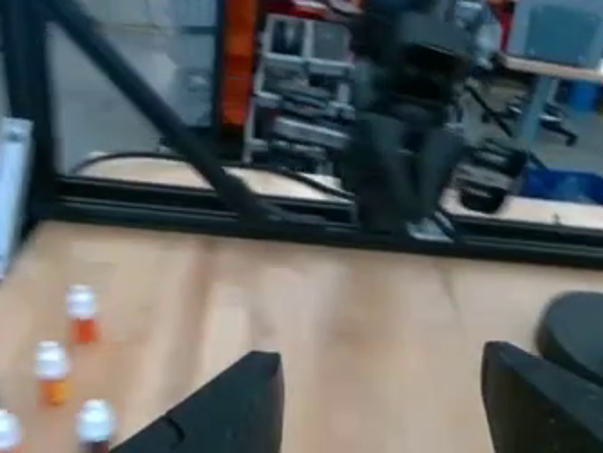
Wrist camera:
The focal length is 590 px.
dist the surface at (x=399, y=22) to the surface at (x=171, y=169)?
About 0.409 meters

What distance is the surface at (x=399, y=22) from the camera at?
About 0.392 meters

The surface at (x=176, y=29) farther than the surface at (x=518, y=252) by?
About 1.866 meters

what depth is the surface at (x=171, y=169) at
About 0.728 meters

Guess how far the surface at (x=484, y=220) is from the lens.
About 0.701 meters

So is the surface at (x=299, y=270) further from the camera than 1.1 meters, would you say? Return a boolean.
False

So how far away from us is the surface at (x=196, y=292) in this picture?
About 0.537 meters

